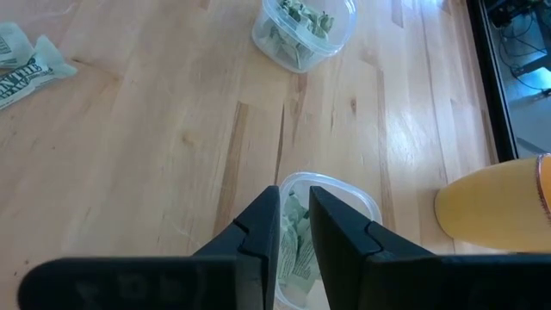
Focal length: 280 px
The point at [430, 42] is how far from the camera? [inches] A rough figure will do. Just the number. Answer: 17
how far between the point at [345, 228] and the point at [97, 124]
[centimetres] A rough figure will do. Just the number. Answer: 18
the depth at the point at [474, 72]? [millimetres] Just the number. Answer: 461
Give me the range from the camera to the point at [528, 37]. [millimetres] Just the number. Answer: 2865
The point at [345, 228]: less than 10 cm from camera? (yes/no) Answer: Yes.
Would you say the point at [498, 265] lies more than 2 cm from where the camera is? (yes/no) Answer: Yes.
